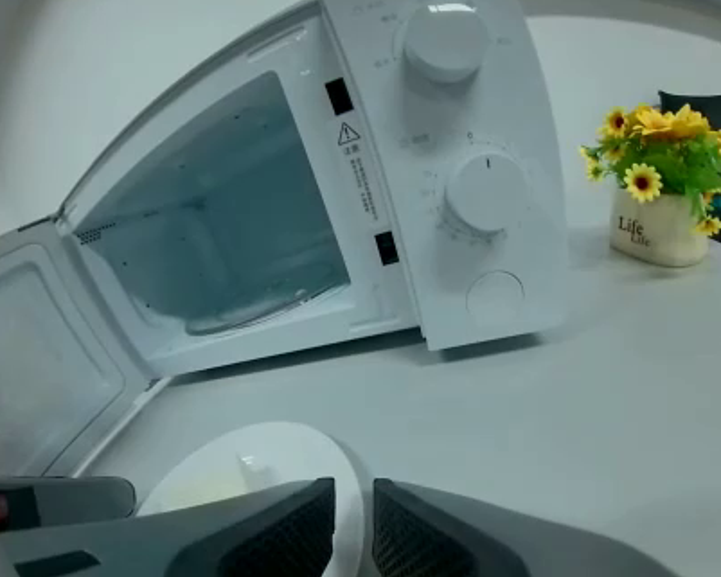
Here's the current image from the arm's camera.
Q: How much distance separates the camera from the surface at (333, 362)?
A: 233 mm
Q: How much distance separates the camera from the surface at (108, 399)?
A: 217 mm
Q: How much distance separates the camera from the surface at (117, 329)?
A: 252 mm
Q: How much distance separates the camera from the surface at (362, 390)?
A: 190 mm
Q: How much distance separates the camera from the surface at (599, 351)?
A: 148 mm
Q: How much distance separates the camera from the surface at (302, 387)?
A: 213 mm
